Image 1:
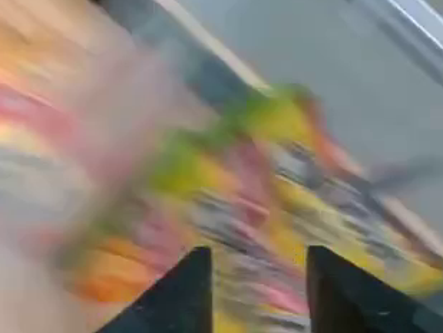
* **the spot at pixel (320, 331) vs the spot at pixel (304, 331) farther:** The spot at pixel (304, 331).
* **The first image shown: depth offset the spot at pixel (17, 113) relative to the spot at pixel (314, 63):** -111 mm.
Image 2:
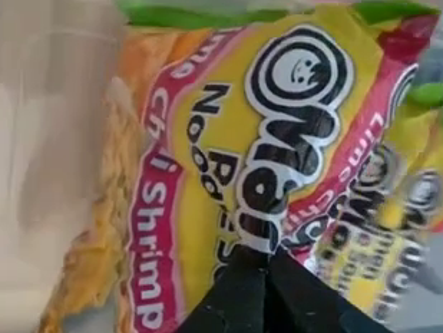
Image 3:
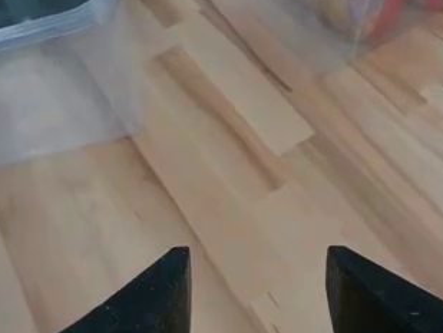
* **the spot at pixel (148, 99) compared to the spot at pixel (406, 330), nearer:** The spot at pixel (406, 330).
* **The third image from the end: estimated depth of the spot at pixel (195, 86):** 308 mm.
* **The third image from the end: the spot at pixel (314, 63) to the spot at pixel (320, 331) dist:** 291 mm.
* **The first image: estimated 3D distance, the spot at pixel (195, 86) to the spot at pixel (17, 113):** 112 mm.
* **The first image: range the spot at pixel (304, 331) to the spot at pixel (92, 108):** 180 mm.
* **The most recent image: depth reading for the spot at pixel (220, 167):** 400 mm.
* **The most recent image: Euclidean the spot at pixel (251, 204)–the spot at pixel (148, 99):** 156 mm.
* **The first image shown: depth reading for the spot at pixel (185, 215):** 256 mm.
